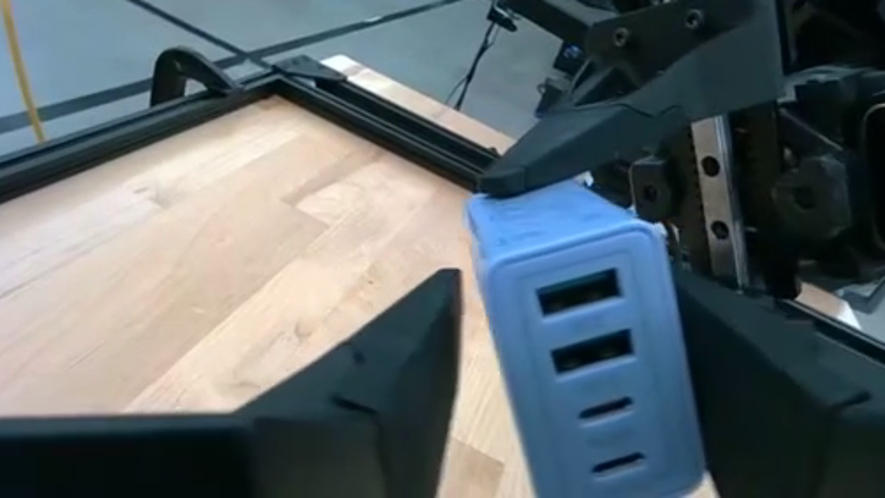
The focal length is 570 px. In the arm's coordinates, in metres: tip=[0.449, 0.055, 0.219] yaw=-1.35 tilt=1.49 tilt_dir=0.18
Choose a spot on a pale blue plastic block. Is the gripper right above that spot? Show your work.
Pale blue plastic block: at (586, 338)
Where the gripper would land: (556, 286)
Error right in the picture ≈ -0.002 m
Error up in the picture ≈ -0.026 m
Picture right, in the arm's axes = (cos(yaw), sin(yaw)) = (cos(-1.35), sin(-1.35)) = (0.219, -0.976)
Picture up, in the arm's axes = (-sin(yaw), cos(yaw)) = (0.976, 0.219)
Move = error right * picture right + error up * picture up = -0.002 * (0.219, -0.976) + (-0.026) * (0.976, 0.219) = (-0.026, -0.004) m
Target = tip + move = (0.449, 0.055) + (-0.026, -0.004) = (0.423, 0.051) m
Length of the move = sqrt((-0.026)^2 + (-0.004)^2) = 0.026 m
Lined up (within 0.02 m)? 0.026 >= 0.02, so no
